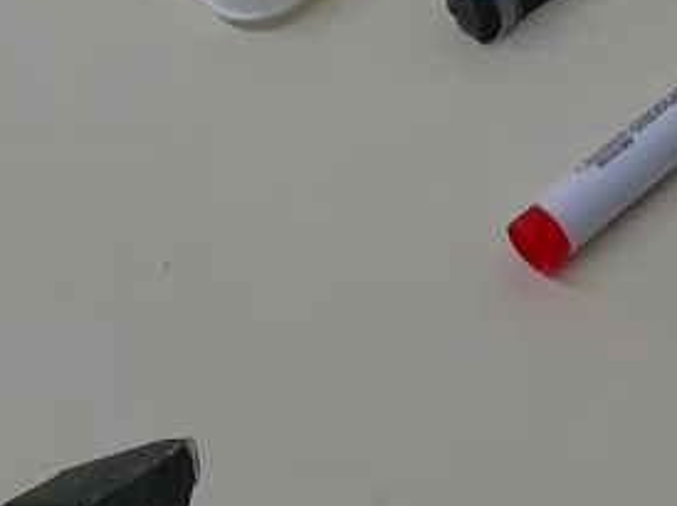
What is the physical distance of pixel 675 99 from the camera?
0.704ft

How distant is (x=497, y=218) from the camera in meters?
0.220

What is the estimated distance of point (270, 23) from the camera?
276mm

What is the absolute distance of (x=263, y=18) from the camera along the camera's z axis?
276 mm

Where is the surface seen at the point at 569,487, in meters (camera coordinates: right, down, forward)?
(0.043, 0.043, 0.174)

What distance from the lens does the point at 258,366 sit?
21.2cm

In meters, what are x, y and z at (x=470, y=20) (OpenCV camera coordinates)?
(0.034, -0.058, 0.250)

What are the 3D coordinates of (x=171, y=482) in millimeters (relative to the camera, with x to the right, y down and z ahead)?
(-16, 23, 96)

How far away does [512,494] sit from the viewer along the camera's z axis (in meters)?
0.176

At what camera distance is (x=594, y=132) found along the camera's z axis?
0.228 m

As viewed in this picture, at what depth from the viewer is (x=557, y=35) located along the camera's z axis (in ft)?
0.816

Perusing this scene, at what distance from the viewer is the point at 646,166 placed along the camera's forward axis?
0.207 meters
